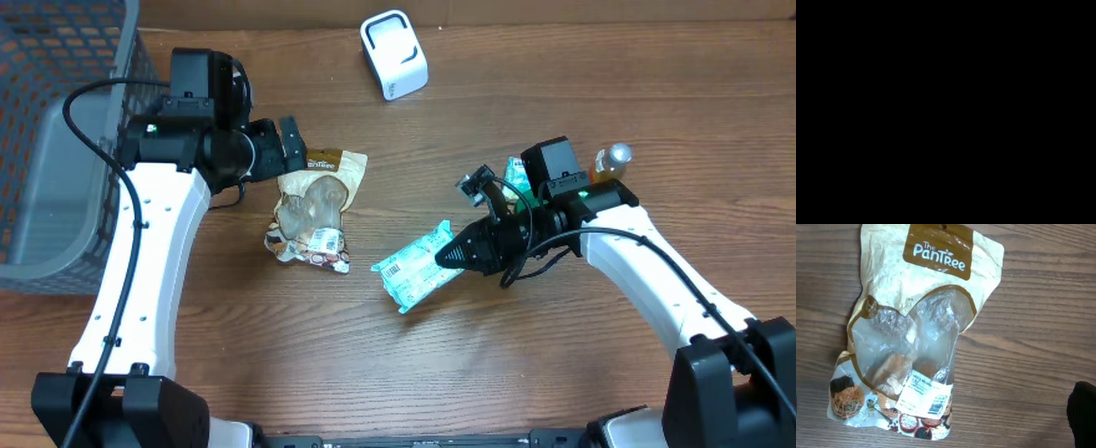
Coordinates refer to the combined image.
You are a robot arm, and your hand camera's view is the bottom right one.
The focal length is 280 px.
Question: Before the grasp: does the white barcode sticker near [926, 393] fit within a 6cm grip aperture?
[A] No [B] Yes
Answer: B

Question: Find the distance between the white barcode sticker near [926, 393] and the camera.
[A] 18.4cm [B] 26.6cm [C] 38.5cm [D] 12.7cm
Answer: B

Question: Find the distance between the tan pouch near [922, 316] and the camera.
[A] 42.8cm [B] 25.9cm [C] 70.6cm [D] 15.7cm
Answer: B

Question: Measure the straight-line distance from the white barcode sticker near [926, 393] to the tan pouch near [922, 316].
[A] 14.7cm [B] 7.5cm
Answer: B

